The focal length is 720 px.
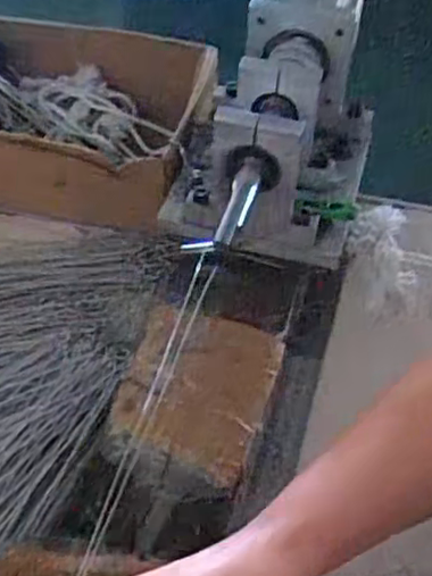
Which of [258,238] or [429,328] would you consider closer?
[258,238]

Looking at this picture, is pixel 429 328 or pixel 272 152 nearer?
pixel 272 152

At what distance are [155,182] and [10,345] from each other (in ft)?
0.613

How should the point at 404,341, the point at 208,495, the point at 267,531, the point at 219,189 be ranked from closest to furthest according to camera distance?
the point at 267,531 < the point at 208,495 < the point at 219,189 < the point at 404,341

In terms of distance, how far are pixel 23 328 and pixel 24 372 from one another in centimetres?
5.3

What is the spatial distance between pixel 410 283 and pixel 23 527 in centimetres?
37.2

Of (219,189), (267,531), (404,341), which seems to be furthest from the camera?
(404,341)

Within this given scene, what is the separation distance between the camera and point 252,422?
487 mm

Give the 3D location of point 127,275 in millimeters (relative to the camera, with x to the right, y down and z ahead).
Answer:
(-75, -11, 616)

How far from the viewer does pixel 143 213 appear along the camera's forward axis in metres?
0.639

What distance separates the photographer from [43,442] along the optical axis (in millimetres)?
476

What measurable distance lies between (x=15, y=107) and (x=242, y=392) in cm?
36.5

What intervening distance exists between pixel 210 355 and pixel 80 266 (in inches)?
6.39

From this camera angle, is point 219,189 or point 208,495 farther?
point 219,189

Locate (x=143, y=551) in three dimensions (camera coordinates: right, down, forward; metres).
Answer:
(-0.042, 0.155, 0.417)

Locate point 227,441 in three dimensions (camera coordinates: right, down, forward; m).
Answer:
(0.008, 0.102, 0.476)

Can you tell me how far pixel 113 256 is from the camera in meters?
0.629

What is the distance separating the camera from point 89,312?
0.582 metres

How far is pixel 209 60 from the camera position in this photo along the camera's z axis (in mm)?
671

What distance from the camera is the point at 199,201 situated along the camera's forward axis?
55.2cm

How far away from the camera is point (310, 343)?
1.941 ft

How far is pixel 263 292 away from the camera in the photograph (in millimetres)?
584

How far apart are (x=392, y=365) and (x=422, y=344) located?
33 millimetres
